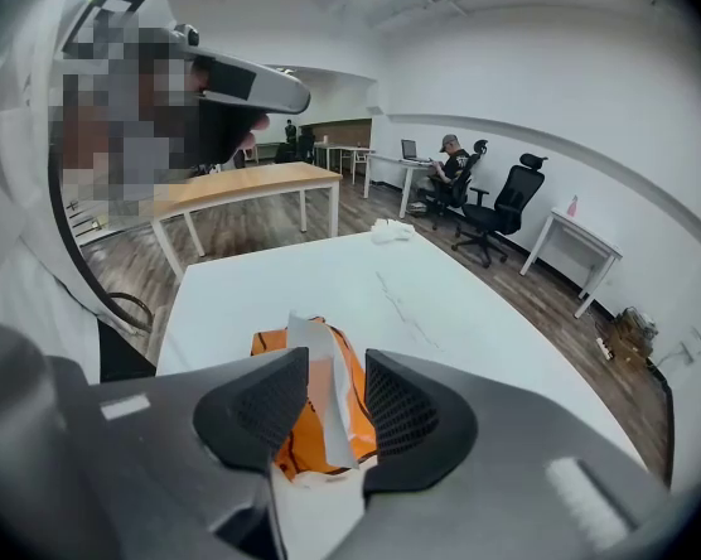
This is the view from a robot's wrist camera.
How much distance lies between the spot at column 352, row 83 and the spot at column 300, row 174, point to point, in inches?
Roughly 150.8 inches.
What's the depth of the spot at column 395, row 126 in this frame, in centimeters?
Roughly 267.2 centimeters from the viewpoint.
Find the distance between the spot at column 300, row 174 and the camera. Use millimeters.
1078 millimeters, roughly.
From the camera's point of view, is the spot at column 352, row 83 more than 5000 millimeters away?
nope
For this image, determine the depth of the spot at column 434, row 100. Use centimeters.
Somewhere near 187.0 centimeters.
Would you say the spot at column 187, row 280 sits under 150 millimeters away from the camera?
nope
